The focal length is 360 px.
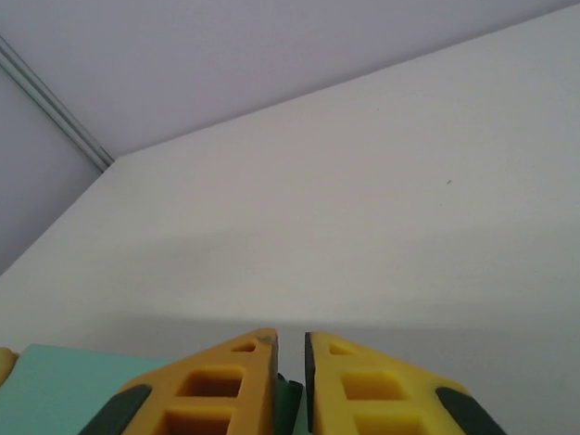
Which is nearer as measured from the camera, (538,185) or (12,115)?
(538,185)

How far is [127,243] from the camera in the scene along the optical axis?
1.361 ft

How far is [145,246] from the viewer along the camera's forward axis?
1.282 feet

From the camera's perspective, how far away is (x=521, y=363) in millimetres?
156

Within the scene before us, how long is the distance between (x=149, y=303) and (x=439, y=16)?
0.45 metres

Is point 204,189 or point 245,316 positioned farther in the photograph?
point 204,189

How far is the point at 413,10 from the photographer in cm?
42.8

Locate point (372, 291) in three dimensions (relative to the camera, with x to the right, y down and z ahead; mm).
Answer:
(50, 45, 218)

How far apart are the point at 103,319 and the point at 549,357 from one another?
1.090 feet

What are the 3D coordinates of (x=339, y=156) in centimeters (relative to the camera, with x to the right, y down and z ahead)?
(4.7, -5.8, 34.1)

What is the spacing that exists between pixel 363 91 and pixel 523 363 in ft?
1.10

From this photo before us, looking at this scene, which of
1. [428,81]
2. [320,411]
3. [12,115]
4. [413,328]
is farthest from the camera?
[12,115]

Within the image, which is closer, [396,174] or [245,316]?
[245,316]

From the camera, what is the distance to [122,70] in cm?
59.5

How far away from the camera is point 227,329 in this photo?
250 millimetres

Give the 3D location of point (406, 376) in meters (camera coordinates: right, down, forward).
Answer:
(0.022, 0.030, 0.068)

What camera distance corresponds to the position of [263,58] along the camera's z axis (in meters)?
0.53

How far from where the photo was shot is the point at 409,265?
219mm

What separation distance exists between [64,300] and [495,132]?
0.44 m

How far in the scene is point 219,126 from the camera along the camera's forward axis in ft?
1.85

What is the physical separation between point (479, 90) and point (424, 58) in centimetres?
11.3

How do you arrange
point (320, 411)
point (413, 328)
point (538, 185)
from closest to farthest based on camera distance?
point (320, 411) → point (413, 328) → point (538, 185)

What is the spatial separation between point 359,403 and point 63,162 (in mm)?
816
